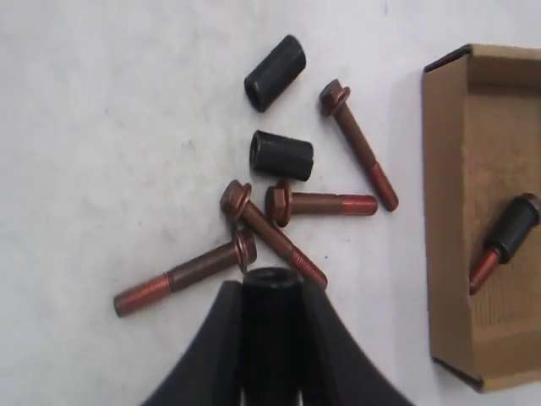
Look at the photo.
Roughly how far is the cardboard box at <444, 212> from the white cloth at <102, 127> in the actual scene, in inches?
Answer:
7.1in
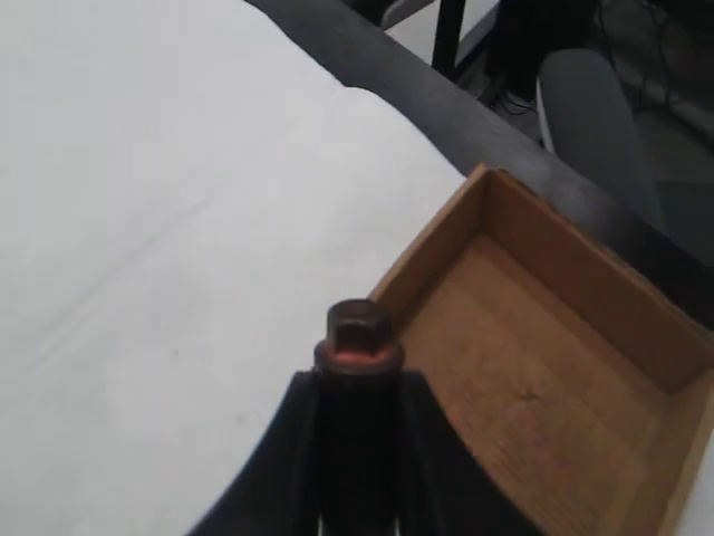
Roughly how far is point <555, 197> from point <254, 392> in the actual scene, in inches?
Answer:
8.4in
